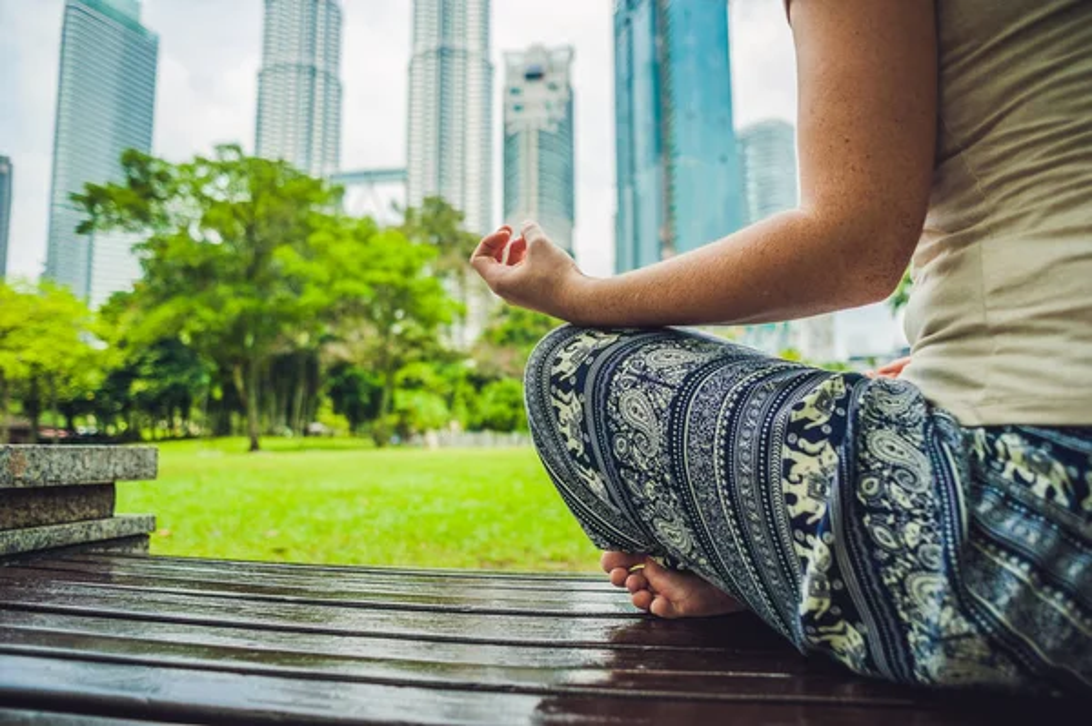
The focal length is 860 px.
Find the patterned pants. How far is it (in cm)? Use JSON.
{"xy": [827, 501], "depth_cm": 72.4}
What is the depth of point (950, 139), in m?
0.741
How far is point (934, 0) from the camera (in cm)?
72.6
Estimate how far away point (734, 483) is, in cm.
78.4
